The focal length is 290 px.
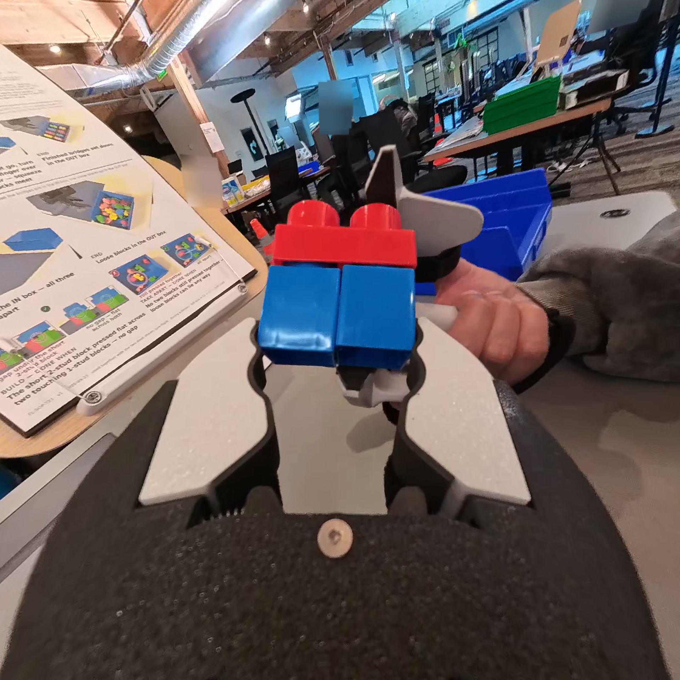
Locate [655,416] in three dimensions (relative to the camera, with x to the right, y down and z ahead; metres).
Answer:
(0.236, 0.057, 0.214)

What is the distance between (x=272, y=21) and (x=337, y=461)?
5680 mm

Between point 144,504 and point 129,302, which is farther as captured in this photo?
point 129,302

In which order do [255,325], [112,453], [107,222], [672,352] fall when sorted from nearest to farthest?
[112,453], [255,325], [672,352], [107,222]

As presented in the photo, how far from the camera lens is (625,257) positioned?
20.9 centimetres

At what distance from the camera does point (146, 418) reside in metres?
0.076

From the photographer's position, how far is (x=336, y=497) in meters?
0.248

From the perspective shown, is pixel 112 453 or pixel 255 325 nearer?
pixel 112 453

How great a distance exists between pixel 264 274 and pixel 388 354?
13.52 inches

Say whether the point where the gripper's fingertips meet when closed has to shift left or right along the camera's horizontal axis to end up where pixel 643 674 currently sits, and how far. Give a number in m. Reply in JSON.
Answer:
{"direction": "right", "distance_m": 0.042}

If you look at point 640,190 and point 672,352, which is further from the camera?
point 640,190

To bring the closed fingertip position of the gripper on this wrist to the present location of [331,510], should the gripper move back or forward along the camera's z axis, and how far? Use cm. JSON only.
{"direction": "forward", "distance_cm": 9.8}

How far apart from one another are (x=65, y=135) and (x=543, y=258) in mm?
540

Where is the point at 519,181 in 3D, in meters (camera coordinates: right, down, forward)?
(0.285, -0.253, 0.454)

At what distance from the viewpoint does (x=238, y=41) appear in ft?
13.556

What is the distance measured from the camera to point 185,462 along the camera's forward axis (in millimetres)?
65

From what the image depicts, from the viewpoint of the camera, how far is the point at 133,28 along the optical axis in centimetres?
396.5

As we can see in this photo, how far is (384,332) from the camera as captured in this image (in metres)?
0.113

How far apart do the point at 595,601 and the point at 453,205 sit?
154 mm

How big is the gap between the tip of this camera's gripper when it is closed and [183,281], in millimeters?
287

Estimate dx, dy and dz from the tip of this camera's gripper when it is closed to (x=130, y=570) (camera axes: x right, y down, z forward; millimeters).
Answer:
(-34, 49, -95)

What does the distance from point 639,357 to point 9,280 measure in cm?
54.9

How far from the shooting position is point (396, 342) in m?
0.112

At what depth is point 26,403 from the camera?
0.244 m

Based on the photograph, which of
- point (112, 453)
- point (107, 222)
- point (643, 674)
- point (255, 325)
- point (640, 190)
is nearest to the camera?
point (643, 674)

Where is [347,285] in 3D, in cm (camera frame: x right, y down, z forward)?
(0.3, -2.2, 11.7)

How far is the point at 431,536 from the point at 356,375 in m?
0.076
